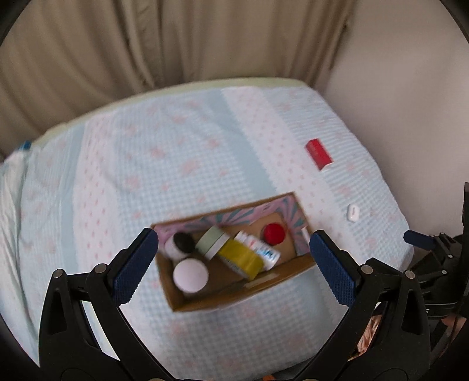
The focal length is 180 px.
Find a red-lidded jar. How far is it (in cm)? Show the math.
Location: (274, 233)
Opposite edges: (273, 222), (273, 246)
Apparent size = 246 - 222 = 24 px
Real size ≈ 5.4 cm
Depth = focal length * real size / apparent size = 180 * 5.4 / 24 = 40.5 cm
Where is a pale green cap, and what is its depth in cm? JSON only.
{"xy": [211, 240], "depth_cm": 34.3}
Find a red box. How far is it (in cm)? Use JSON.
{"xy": [319, 154], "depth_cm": 53.0}
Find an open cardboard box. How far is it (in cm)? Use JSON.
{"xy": [272, 277], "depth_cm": 31.5}
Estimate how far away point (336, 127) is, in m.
0.668
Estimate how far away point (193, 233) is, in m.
0.389
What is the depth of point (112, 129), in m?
0.513
